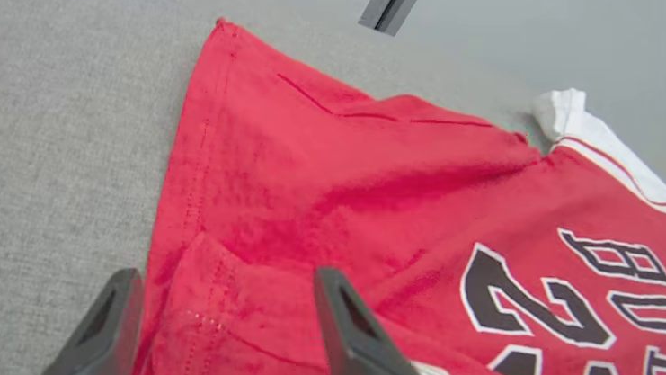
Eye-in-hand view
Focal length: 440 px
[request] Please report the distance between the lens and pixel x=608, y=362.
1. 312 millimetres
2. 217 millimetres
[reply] 2
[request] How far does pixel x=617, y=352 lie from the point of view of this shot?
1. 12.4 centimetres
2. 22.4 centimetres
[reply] 2
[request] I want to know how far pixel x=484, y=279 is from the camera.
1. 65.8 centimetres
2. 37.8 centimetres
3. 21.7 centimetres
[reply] 3
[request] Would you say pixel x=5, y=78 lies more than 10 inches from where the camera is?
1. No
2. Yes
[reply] 1
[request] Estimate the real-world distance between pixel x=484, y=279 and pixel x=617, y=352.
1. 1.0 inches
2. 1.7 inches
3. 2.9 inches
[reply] 3
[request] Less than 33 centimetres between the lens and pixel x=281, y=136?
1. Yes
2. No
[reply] 1
